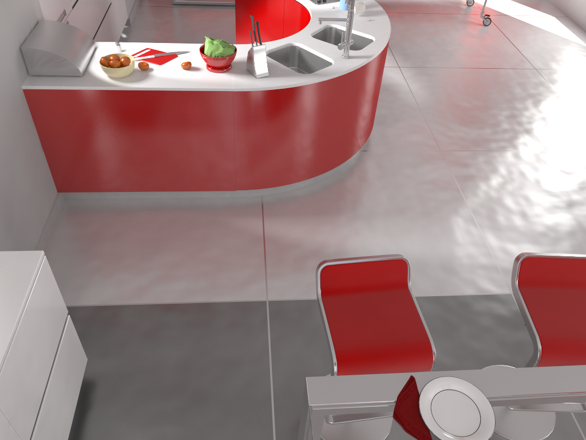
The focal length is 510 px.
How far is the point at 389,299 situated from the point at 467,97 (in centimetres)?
345

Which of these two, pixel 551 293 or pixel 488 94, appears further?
pixel 488 94

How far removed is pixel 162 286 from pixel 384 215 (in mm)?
1591

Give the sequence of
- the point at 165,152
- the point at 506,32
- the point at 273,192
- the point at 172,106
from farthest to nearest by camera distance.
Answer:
the point at 506,32
the point at 273,192
the point at 165,152
the point at 172,106

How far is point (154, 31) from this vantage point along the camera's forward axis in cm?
561

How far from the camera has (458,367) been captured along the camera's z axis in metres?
2.72

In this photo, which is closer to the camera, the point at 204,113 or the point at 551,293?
the point at 551,293

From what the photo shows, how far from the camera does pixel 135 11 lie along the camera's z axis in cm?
596

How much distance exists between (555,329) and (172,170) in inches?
95.4

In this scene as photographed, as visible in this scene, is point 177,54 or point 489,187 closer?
point 177,54

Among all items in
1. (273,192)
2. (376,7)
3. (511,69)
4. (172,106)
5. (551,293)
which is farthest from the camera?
(511,69)

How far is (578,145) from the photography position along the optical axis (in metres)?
4.39

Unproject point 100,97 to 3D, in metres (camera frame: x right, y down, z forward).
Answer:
(-1.13, -0.72, 2.99)

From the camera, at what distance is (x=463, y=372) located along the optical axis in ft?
5.12

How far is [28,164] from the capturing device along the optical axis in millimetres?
2985

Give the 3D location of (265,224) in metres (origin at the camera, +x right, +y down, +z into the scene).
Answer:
(-0.19, 0.03, 3.44)

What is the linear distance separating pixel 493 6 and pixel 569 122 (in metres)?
2.88

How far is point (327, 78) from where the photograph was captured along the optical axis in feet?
10.4

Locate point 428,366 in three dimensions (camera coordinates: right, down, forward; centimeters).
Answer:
(52, 56, 194)

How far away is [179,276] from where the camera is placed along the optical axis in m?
3.07

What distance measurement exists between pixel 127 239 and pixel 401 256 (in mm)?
1910

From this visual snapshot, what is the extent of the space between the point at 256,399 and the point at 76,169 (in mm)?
1911

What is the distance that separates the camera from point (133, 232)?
3.32 meters
